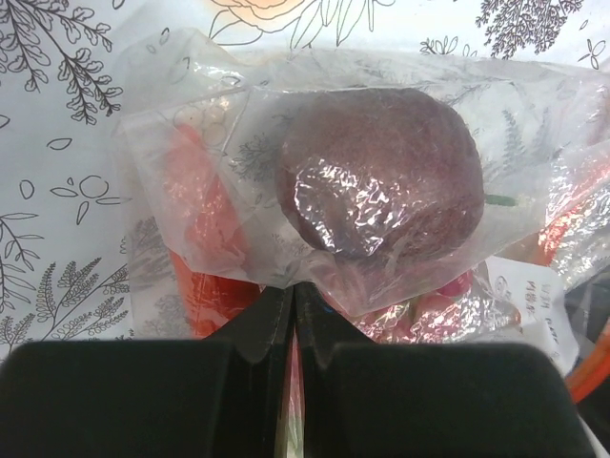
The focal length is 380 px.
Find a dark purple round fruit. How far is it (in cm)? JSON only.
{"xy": [379, 176], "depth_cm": 10.2}
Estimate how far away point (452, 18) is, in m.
0.129
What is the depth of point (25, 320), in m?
0.135
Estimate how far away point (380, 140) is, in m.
0.103
